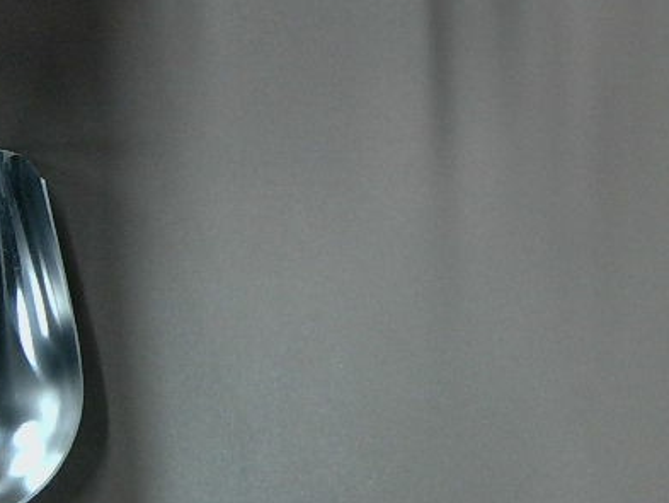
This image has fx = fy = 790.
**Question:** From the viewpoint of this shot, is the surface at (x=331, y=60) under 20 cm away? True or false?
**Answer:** false

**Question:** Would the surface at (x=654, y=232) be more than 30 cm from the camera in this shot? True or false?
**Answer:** true

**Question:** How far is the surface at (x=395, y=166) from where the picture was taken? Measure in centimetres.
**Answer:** 34

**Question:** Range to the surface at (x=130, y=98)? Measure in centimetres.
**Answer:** 33

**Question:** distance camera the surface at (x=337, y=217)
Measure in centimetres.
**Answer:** 35

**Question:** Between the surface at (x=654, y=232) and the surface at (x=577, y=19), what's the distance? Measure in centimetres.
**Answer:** 10

